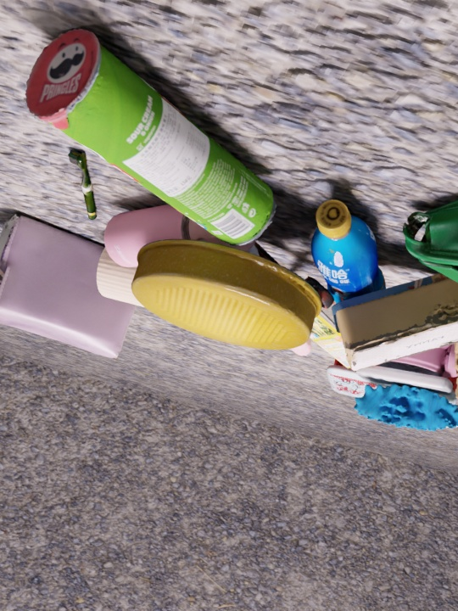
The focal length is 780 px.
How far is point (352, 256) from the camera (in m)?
0.76
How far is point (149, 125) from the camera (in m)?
0.60
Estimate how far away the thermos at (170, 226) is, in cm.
84.4
